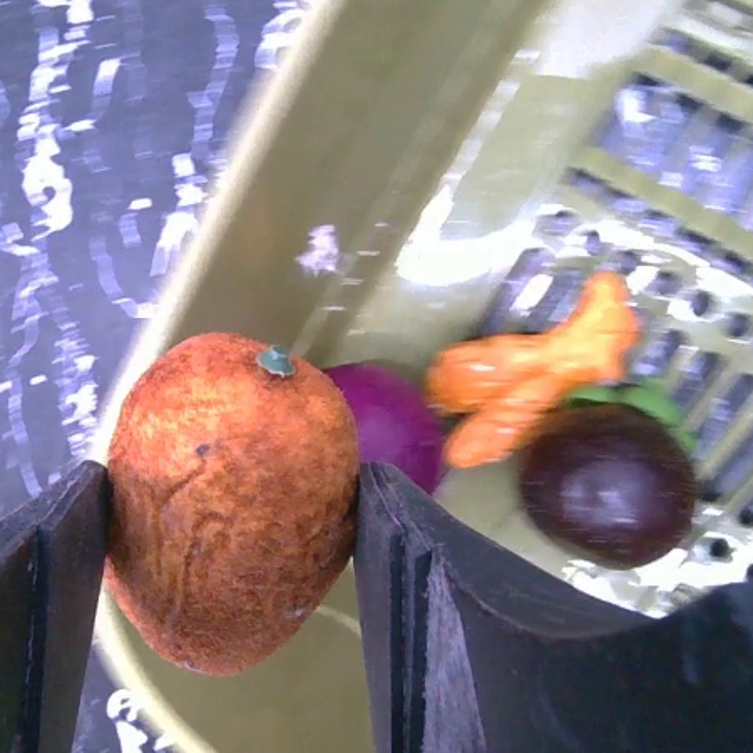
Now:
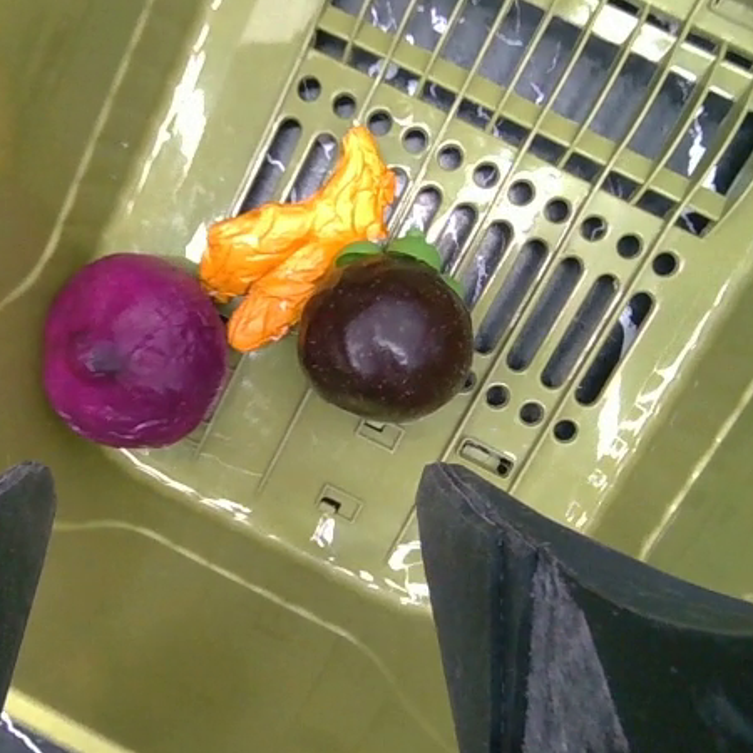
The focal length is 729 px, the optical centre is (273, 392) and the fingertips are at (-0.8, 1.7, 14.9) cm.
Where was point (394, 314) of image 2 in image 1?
[619, 474]
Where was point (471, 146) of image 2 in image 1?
[724, 294]
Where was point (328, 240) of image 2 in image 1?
[559, 375]
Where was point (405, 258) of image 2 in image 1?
[638, 413]
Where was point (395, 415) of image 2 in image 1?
[607, 563]
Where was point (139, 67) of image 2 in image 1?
[395, 194]
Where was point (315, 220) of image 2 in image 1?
[548, 355]
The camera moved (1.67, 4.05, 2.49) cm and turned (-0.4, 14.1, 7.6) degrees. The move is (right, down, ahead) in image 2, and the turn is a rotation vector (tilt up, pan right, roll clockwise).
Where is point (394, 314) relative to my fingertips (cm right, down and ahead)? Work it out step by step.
Match in image 1: (619, 474)
Lens distortion: small
Without the rotation = (619, 474) rotated by (0.4, -14.1, -7.6) degrees = (425, 431)
Disparity in y = 431 - 314 = 117 px
Pixels from centre = 431 - 392 = 39 px
Depth = (focal length * move down - pixels from centre * move ahead) / disparity = (729 * 4.05 - 39 * 2.49) / 117 = (2952.45 - 97.11) / 117 = 2855.34 / 117 = 24.4 cm
Right of the camera = (x - centre x) * depth / focal length = (394 - 273) * 24.4 / 729 = 4.0 cm
Down from the camera = (y - centre y) * depth / focal length = (314 - 392) * 24.4 / 729 = -2.6 cm
From the fingertips = (right, down, depth) - fingertips = (4.0, -2.6, 24.4) - (-0.8, 1.7, 14.9) = (4.8, -4.3, 9.5) cm
Between the fingers? no
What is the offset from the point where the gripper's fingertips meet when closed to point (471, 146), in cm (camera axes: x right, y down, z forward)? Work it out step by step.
Match in image 1: (724, 294)
Lens distortion: small
Without the rotation = (724, 294) rotated by (0.4, -14.1, -7.6) degrees = (491, 258)
Disparity in y = 258 - 146 = 112 px
Pixels from centre = 258 - 392 = -134 px
Depth = (focal length * move down - pixels from centre * move ahead) / disparity = (729 * 4.05 - (-134) * 2.49) / 112 = (2952.45 - (-333.66)) / 112 = 3286.11 / 112 = 29.3 cm
Right of the camera = (x - centre x) * depth / focal length = (471 - 273) * 29.3 / 729 = 8.0 cm
Down from the camera = (y - centre y) * depth / focal length = (146 - 392) * 29.3 / 729 = -9.9 cm
From the fingertips = (right, down, depth) - fingertips = (8.0, -9.9, 29.3) - (-0.8, 1.7, 14.9) = (8.8, -11.6, 14.4) cm
Between the fingers? no
